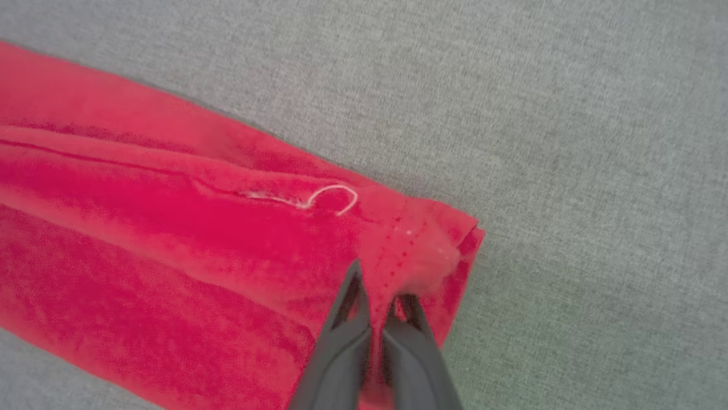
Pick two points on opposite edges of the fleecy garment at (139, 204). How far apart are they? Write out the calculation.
True span: about 11.8 cm
Edges: (76, 364), (181, 99)
Span in the image = sqrt((181 - 76)^2 + (364 - 99)^2) = 285 px
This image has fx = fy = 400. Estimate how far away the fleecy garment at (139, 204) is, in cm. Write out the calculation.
Distance = focal length * true span / span in the image = 400 * 11.8 / 285 = 16.6 cm
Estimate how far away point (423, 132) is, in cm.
17.3
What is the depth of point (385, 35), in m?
0.184
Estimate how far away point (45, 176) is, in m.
0.165
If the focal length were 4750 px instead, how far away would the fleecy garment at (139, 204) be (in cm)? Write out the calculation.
Distance = focal length * true span / span in the image = 4750 * 11.8 / 285 = 196.7 cm
